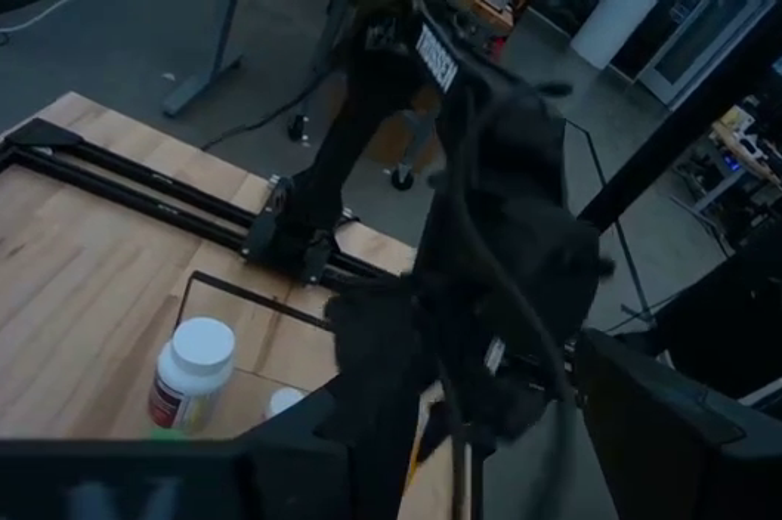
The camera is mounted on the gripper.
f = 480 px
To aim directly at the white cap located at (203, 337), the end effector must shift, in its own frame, down.
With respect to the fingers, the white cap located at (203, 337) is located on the left.
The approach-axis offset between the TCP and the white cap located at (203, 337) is 292 mm.
